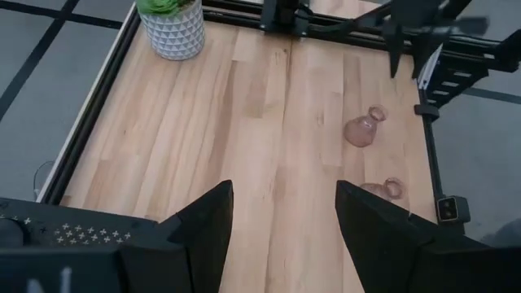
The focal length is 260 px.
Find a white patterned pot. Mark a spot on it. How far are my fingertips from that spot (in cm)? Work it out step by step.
Where the fingertips would meet: pixel (287, 195), depth ~ 11.0 cm
White patterned pot: pixel (174, 31), depth ~ 54.6 cm
Forward = object depth - fingertip depth = 54.6 - 11.0 = 43.6 cm
Right of the fingertips ~ -19.3 cm
Down from the fingertips ~ -26.4 cm
Straight-line distance = sqrt(forward**2 + right**2 + down**2) = sqrt(43.6**2 + (-19.3)**2 + (-26.4)**2) = 54.5 cm
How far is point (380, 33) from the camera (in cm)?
70.1
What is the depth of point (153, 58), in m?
0.624
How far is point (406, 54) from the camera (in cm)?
71.1
